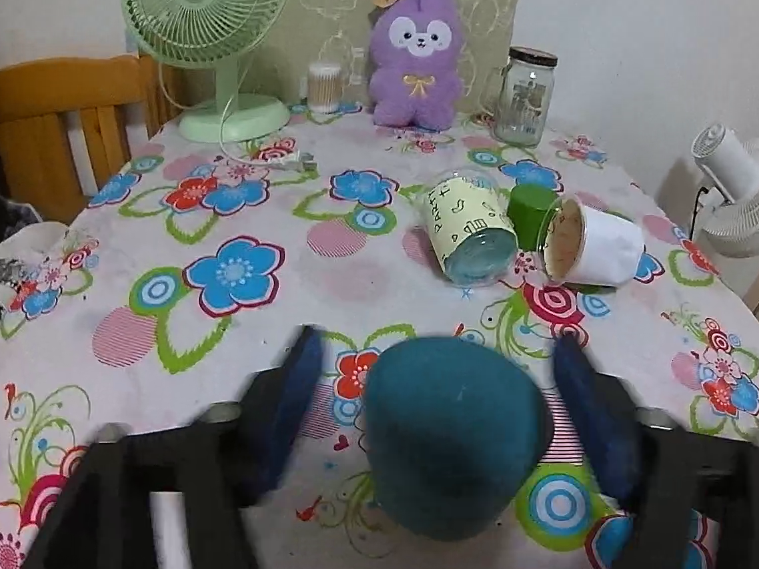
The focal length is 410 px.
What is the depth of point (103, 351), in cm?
20.9
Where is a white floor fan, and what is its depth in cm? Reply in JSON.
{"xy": [749, 194], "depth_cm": 64.9}
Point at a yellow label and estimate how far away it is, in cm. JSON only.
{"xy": [469, 227], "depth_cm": 29.2}
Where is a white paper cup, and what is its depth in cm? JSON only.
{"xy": [597, 243], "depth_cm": 29.6}
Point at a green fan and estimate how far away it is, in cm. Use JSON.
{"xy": [209, 13], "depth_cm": 37.4}
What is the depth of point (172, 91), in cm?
55.7
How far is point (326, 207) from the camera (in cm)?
39.7
